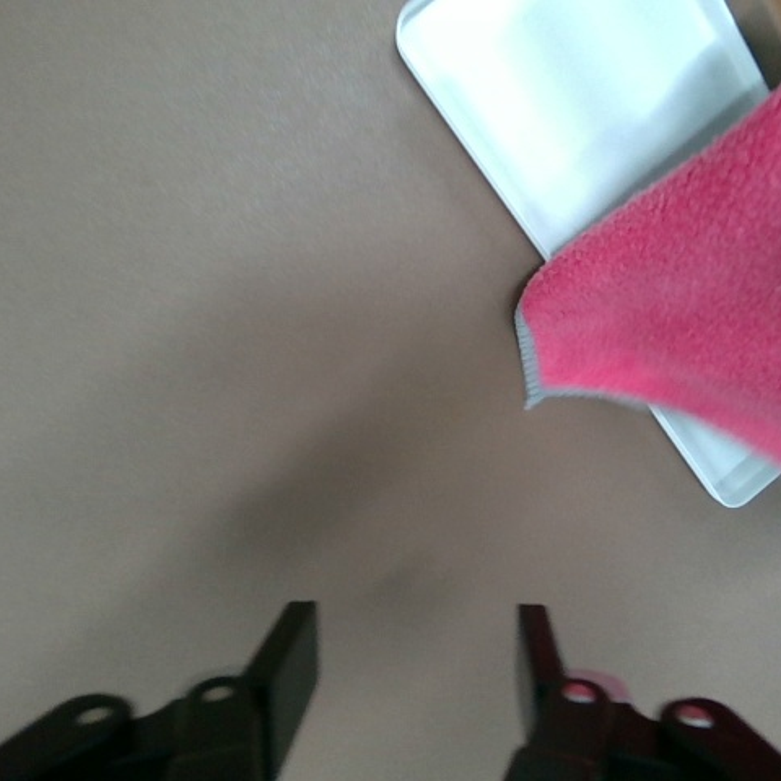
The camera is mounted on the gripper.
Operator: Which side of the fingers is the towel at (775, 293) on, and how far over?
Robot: right by 89 millimetres
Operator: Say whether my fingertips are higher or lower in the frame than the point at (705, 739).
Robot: higher
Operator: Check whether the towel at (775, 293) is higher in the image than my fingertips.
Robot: yes
